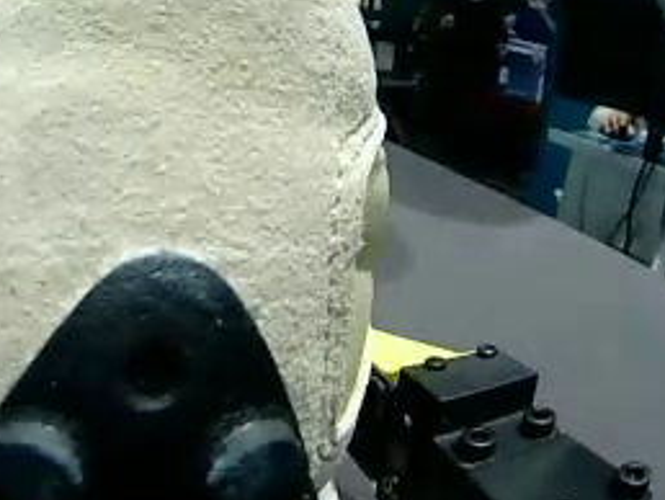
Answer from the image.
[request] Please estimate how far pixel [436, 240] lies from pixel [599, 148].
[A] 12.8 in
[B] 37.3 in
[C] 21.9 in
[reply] [B] 37.3 in
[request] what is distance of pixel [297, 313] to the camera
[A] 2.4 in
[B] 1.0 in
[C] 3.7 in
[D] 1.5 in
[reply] [A] 2.4 in
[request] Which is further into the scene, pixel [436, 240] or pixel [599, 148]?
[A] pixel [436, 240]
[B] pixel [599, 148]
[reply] [B] pixel [599, 148]
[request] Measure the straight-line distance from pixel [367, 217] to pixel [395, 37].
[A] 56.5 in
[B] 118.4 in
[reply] [B] 118.4 in
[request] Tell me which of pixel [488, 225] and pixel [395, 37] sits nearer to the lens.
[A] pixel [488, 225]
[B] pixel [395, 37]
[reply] [A] pixel [488, 225]
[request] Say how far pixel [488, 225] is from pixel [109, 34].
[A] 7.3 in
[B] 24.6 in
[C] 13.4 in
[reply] [C] 13.4 in
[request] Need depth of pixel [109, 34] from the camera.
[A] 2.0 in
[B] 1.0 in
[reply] [A] 2.0 in
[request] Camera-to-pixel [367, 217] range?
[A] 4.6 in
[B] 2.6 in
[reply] [B] 2.6 in
